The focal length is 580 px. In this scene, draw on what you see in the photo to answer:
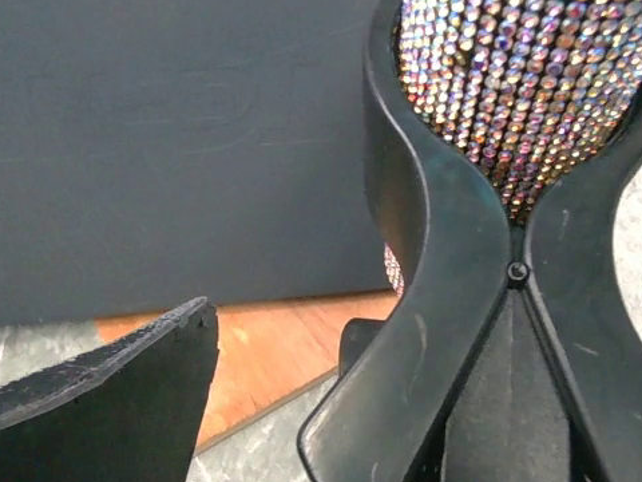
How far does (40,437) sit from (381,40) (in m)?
0.076

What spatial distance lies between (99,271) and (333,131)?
0.185 meters

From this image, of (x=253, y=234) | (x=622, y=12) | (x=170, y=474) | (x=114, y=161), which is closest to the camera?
(x=622, y=12)

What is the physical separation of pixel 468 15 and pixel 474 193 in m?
0.025

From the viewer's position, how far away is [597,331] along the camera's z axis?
0.235ft

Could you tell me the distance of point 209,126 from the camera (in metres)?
0.366

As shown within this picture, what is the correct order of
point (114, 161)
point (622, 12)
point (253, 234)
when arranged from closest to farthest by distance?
point (622, 12) → point (114, 161) → point (253, 234)

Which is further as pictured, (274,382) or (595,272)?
(274,382)

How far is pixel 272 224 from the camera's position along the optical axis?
40.2cm

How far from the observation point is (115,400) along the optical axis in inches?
3.98

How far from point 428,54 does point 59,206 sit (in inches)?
13.88

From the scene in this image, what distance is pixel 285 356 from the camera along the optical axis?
0.422 meters

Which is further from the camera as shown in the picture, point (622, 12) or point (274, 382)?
point (274, 382)

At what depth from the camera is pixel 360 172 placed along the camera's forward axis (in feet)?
1.267

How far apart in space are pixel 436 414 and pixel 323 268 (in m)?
0.352

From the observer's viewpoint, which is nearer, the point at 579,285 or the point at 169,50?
the point at 579,285

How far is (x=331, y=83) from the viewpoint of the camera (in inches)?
14.01

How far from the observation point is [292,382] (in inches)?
16.13

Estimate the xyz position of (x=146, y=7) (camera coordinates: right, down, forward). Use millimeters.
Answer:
(-94, -127, 330)

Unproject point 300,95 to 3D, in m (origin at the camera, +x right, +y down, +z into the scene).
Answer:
(-0.011, -0.089, 0.359)

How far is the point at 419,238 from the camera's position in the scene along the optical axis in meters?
0.086

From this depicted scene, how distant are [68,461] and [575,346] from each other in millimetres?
73

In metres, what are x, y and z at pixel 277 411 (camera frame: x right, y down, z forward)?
(-0.029, 0.119, 0.411)
